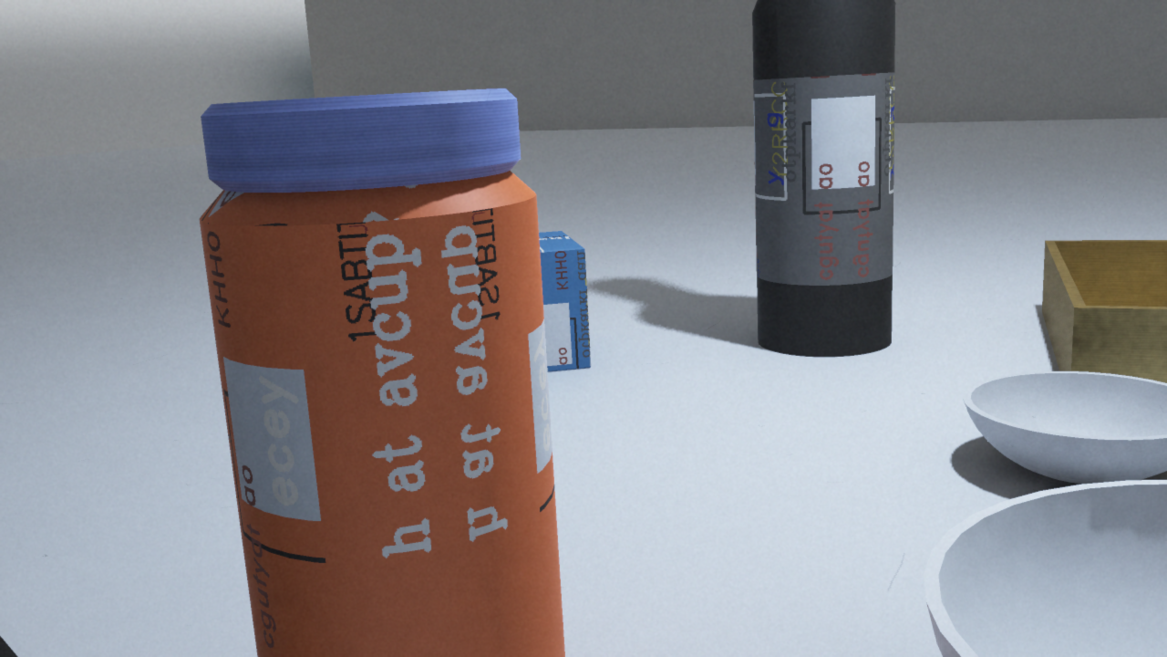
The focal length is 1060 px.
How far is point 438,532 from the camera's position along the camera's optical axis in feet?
0.607

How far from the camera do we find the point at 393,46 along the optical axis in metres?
4.812

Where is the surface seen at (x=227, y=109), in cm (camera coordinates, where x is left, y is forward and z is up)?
(6.0, 17.7, 3.7)

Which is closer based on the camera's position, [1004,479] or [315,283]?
[315,283]

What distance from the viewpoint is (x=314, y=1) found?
5154 mm

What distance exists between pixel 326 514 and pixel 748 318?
1.731 feet

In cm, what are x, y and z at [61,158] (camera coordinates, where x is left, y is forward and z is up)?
(202.9, 411.1, 66.1)

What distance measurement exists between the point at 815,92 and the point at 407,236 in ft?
1.375

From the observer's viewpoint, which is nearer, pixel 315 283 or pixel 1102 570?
pixel 315 283

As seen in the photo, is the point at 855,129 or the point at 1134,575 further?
the point at 855,129

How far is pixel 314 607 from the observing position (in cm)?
18.8

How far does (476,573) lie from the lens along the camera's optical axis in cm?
19.0

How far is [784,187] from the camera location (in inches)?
22.44

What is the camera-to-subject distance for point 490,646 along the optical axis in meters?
0.194

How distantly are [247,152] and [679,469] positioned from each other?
27.8cm

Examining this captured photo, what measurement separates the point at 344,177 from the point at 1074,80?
3102 mm

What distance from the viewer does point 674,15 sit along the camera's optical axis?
146.79 inches

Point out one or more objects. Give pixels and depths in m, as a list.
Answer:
- bowl (1078, 415): 0.430 m
